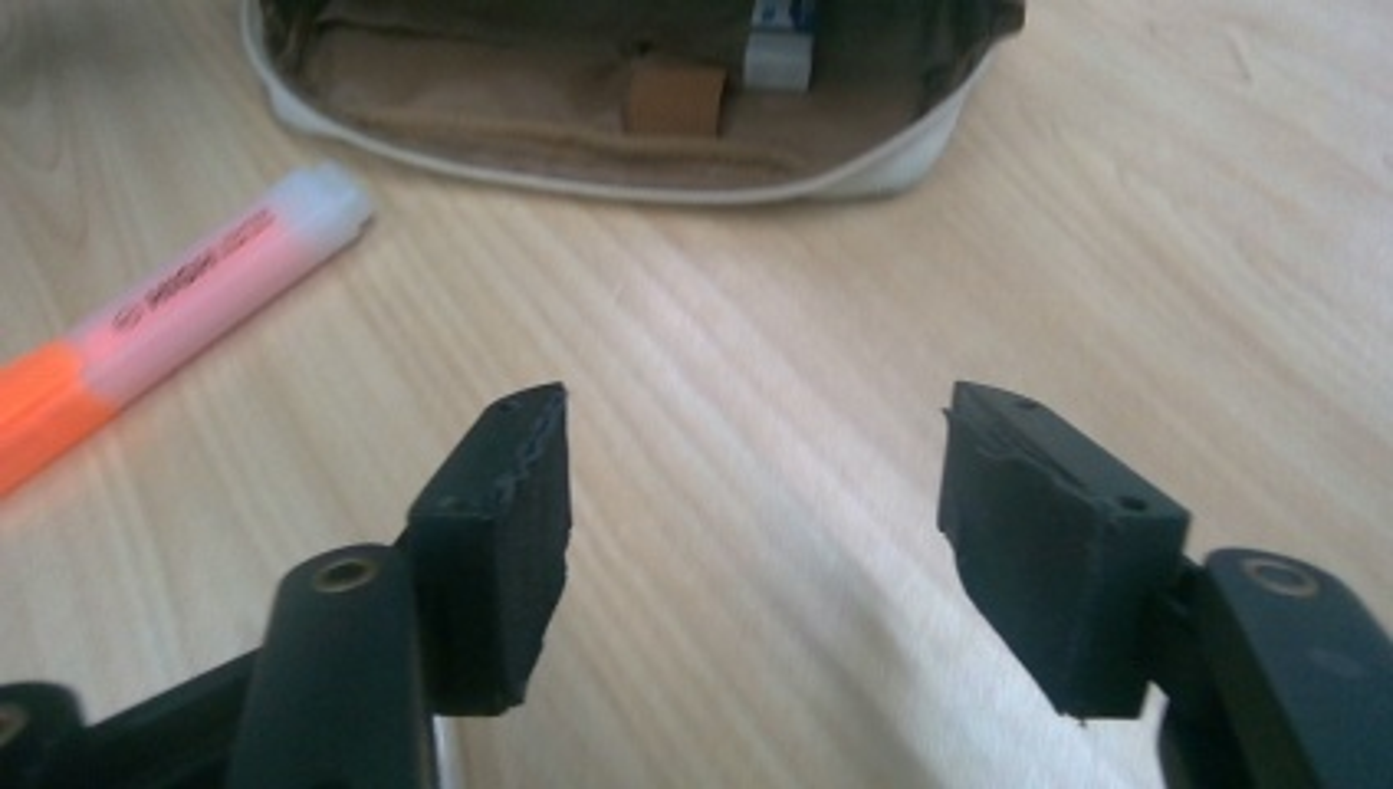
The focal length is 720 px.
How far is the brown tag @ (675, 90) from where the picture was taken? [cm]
18.9 centimeters
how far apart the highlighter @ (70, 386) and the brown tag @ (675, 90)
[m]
0.166 meters
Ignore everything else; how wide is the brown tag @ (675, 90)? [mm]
25 millimeters
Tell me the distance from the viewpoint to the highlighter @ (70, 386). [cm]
17.1 centimeters
